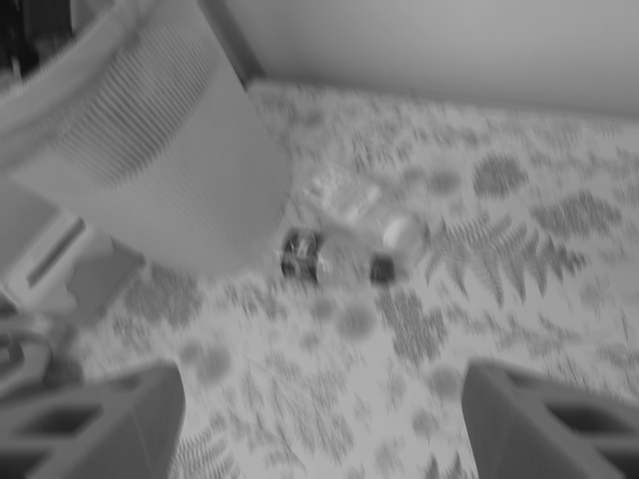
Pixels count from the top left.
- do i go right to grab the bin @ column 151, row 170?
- no
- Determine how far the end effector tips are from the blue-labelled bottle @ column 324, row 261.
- 30.9 centimetres
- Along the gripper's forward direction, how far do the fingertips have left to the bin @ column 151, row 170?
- 28.9 centimetres
